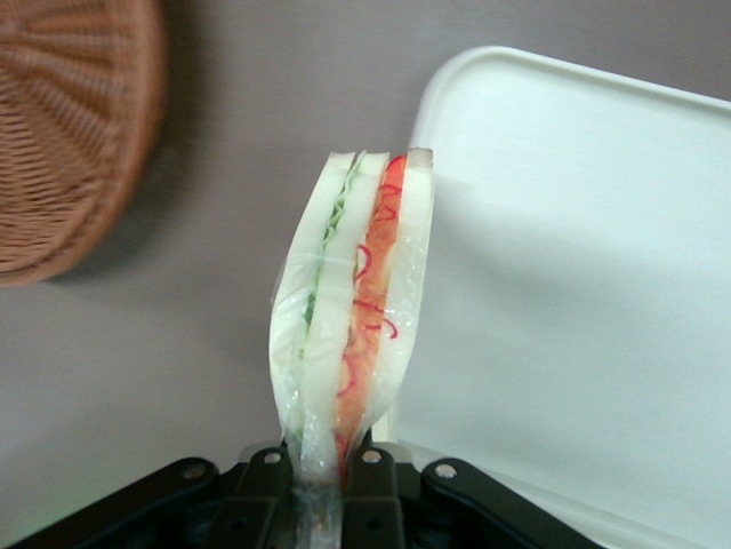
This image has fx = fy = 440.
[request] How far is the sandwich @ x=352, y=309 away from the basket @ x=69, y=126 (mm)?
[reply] 260 mm
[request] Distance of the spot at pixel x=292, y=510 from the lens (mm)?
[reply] 118 mm
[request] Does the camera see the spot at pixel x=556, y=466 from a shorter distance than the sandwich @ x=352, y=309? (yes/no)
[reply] no
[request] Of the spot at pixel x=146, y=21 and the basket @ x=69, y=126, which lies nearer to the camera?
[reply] the spot at pixel x=146, y=21
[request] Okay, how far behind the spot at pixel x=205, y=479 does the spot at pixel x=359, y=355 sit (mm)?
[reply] 21 mm
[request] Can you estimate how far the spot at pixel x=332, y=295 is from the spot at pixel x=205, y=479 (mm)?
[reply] 60 mm
